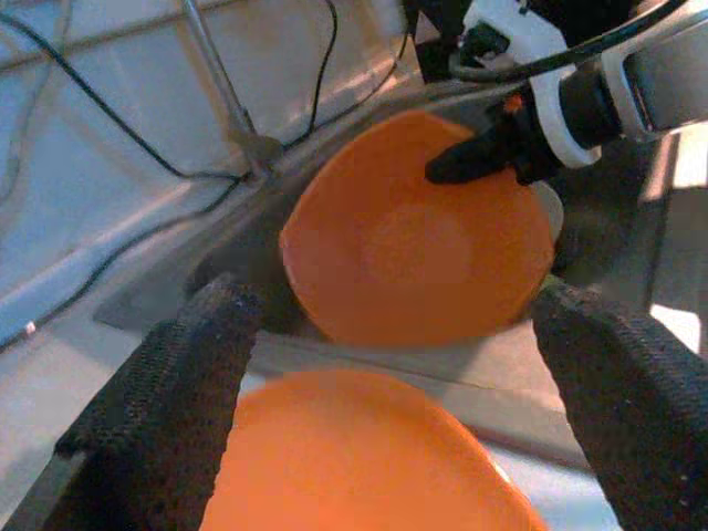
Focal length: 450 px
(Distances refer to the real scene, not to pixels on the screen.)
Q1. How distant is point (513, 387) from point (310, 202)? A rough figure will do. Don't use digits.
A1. two hundred forty-seven millimetres

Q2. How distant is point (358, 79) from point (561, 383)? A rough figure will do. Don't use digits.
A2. eight hundred millimetres

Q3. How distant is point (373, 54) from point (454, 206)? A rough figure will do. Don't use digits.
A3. five hundred eighty-three millimetres

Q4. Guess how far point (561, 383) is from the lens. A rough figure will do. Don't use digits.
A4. eighty-nine millimetres

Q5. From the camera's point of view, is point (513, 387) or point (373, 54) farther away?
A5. point (373, 54)

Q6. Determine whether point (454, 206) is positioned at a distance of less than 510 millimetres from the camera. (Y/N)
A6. Y

